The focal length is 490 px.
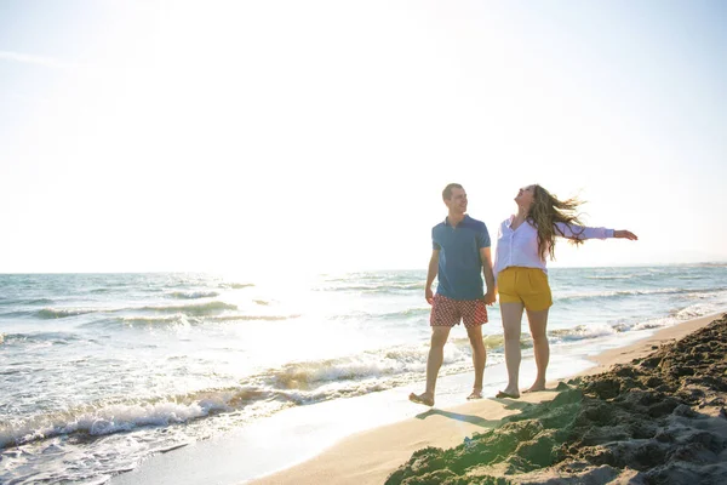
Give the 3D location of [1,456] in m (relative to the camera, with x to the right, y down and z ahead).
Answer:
(-3.19, 1.89, 4.29)

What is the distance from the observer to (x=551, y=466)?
2203 millimetres

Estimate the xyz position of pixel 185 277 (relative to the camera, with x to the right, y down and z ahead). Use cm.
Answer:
(-2638, 513, 7219)

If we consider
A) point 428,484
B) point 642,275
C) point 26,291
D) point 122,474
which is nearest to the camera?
point 428,484

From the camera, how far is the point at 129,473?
12.1ft

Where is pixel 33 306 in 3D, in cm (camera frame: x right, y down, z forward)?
(-1660, 320, 2442)

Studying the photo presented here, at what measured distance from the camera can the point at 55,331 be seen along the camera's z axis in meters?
13.3

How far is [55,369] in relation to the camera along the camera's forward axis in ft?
25.1

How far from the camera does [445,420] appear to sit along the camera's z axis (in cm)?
420

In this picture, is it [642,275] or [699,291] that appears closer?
[699,291]

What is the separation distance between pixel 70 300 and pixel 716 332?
31599 mm

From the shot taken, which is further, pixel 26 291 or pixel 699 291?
pixel 26 291

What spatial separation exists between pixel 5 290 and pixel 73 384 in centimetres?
3790

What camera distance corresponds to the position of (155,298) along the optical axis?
30.1 meters

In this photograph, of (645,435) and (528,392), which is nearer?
(645,435)

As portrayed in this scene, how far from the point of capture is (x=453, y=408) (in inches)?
183

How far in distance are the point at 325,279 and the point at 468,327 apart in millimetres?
55261

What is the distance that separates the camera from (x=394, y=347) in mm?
9539

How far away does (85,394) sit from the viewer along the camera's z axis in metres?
6.00

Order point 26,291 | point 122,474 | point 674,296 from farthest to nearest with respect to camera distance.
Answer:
point 26,291 > point 674,296 > point 122,474

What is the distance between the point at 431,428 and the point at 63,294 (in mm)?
36799

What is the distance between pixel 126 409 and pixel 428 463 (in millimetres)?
3992

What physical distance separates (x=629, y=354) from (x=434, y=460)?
6053 millimetres
